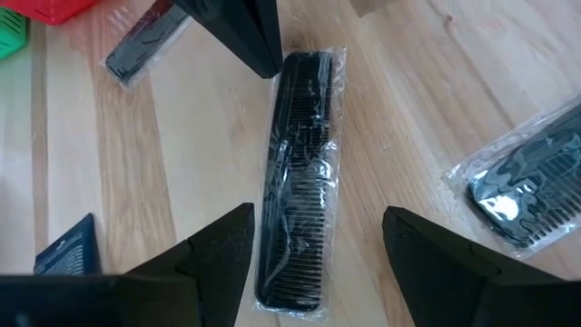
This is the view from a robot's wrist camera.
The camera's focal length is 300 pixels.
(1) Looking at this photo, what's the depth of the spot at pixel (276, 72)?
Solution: 5.4 in.
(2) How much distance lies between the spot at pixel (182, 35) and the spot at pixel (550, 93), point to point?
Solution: 7.8 in.
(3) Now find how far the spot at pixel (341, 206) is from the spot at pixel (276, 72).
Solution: 2.7 in.
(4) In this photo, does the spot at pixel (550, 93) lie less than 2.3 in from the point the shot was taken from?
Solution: No.
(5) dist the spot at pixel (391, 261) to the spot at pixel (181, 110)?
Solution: 5.6 in.
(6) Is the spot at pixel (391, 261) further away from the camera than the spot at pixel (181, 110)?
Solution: No.
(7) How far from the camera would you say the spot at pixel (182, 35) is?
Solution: 7.5 in.
